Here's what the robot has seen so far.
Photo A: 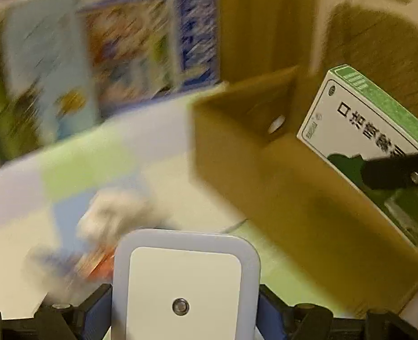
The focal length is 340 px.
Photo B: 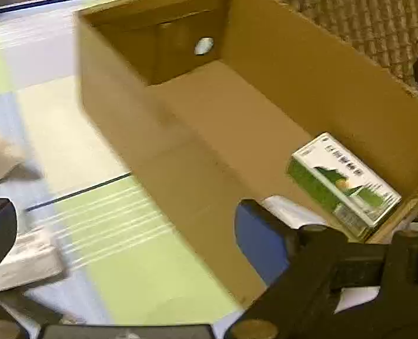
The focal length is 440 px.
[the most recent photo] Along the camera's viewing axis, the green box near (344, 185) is 16.5 inches out.
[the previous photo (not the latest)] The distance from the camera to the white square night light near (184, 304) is 4.6 inches.
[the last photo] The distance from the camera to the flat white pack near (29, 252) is 12.2 inches.
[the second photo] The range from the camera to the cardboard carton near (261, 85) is 20.9 inches.
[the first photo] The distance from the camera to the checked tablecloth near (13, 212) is 16.5 inches.
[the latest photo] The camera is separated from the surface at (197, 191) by 12.7 inches.
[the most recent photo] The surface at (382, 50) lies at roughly 31.8 inches from the camera.
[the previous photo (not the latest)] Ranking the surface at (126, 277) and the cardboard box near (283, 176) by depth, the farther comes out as the cardboard box near (283, 176).
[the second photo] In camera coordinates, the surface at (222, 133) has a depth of 19.4 inches.
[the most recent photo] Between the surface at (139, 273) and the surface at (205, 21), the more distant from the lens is the surface at (205, 21).
